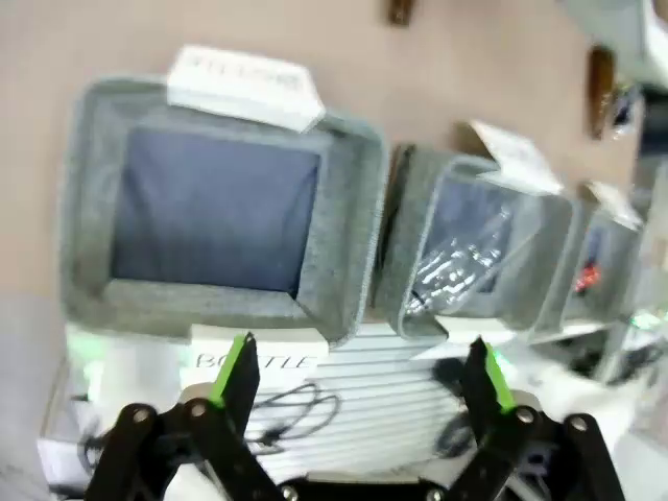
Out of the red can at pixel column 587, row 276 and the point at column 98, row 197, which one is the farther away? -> the red can at pixel column 587, row 276
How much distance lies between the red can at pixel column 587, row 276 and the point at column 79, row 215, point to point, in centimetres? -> approx. 84.7 cm
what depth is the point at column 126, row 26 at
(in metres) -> approx. 0.291 m
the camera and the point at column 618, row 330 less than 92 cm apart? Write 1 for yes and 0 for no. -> 0
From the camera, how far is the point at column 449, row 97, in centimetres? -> approx. 45.7 cm
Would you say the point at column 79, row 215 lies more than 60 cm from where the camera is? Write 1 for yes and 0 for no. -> 0
